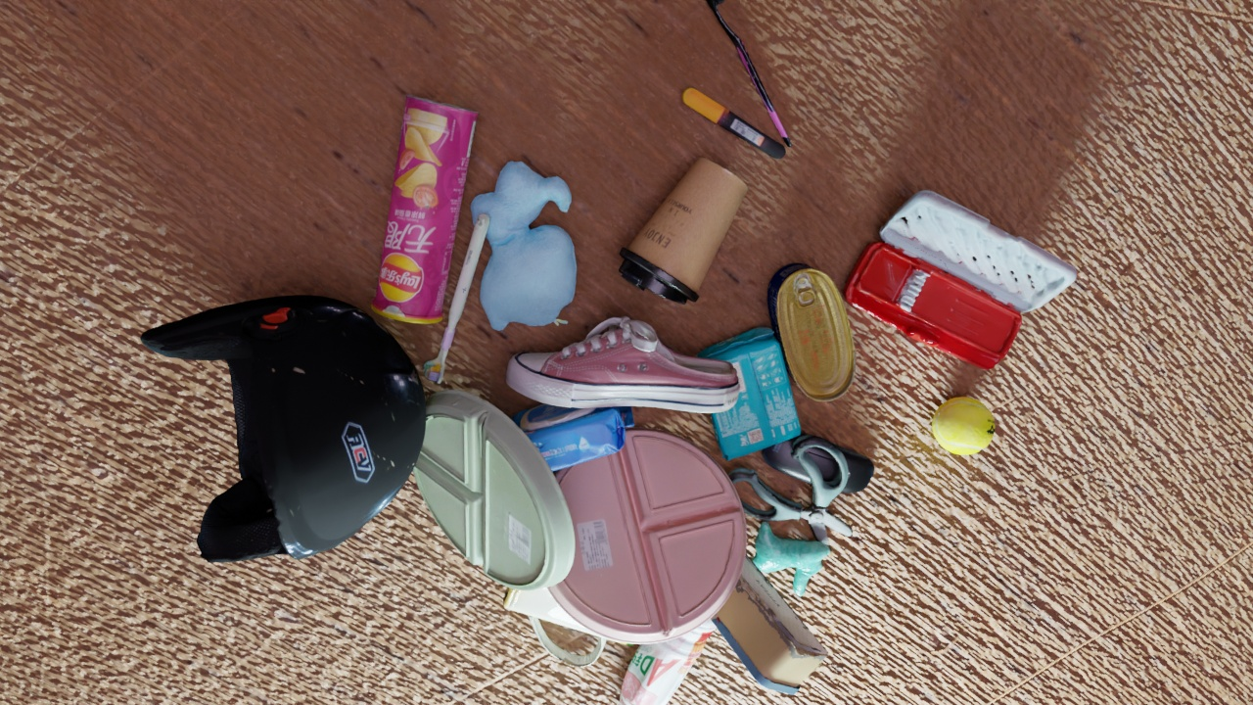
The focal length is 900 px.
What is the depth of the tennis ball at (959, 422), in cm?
99.9
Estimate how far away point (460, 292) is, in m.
0.904
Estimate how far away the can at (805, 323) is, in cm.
96.0
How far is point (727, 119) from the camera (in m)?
0.904
